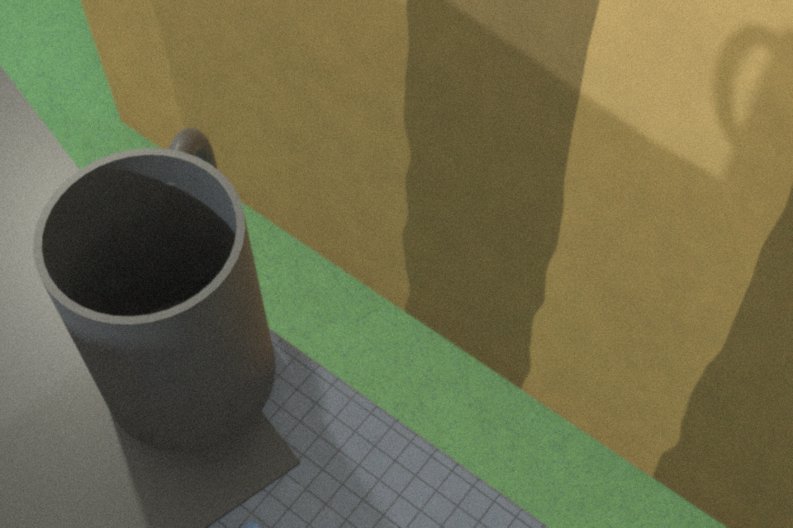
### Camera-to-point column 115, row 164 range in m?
roughly 0.424 m

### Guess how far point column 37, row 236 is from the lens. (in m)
roughly 0.404 m

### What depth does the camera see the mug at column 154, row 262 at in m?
roughly 0.482 m

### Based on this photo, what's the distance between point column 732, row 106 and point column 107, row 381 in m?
roughly 0.467 m

